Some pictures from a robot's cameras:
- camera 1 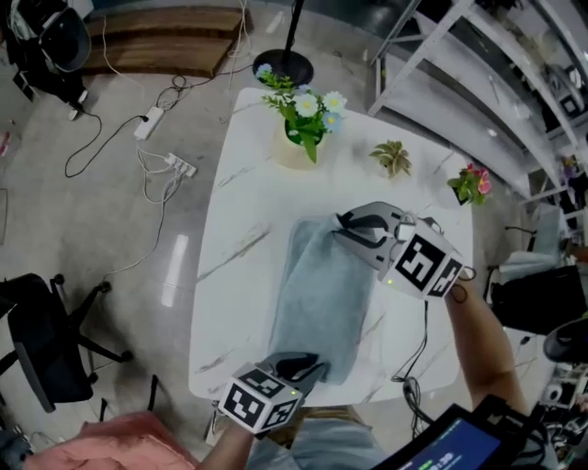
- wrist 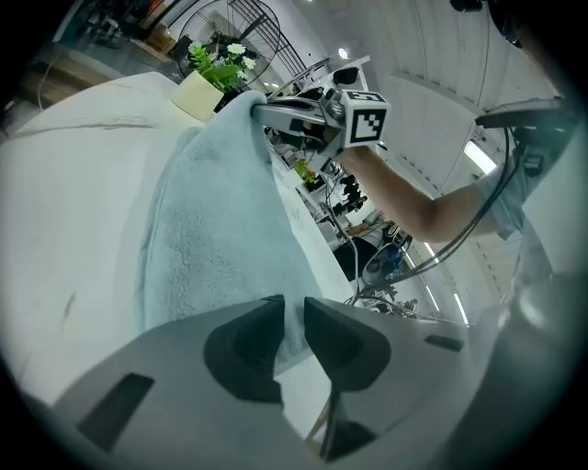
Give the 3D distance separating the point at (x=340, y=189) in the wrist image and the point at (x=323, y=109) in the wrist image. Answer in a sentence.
As the crow flies, the point at (x=340, y=189) in the wrist image to the point at (x=323, y=109) in the wrist image is 224.5 cm.
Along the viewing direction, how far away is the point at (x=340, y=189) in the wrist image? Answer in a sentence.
Looking through the camera, the point at (x=340, y=189) in the wrist image is about 221.4 cm away.
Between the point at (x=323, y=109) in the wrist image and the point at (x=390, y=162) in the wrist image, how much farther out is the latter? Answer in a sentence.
The depth of the point at (x=390, y=162) in the wrist image exceeds that of the point at (x=323, y=109) in the wrist image by 262.5 cm.
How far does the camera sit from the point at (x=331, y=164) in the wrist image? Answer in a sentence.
The point at (x=331, y=164) in the wrist image appears at a camera distance of 24.5 cm.
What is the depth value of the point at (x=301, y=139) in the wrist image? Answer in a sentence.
The camera is separated from the point at (x=301, y=139) in the wrist image by 22.3 cm.
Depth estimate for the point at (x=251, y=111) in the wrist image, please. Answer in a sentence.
As far as I can tell, the point at (x=251, y=111) in the wrist image is 14.8 cm from the camera.
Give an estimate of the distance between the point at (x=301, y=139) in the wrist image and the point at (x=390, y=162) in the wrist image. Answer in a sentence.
The segment joining the point at (x=301, y=139) in the wrist image and the point at (x=390, y=162) in the wrist image has a length of 382.3 cm.
